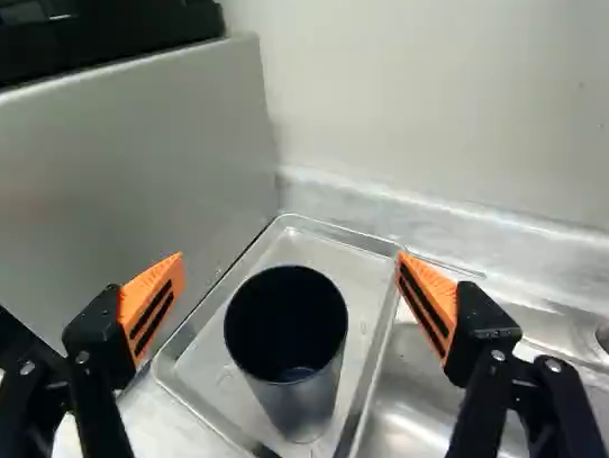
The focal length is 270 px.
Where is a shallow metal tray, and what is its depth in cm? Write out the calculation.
Location: (200, 374)
Opposite edges: (196, 309), (379, 367)
Span in pixels = sqrt((379 - 196)^2 + (367 - 309)^2) = 192 px
Physical span: about 23.8 cm
Distance = focal length * physical span / span in pixels = 270 * 23.8 / 192 = 33.5 cm
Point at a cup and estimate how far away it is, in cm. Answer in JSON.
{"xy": [300, 403], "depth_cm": 17.9}
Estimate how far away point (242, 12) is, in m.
0.41
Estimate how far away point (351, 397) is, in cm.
27.9
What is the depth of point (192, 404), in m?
0.29
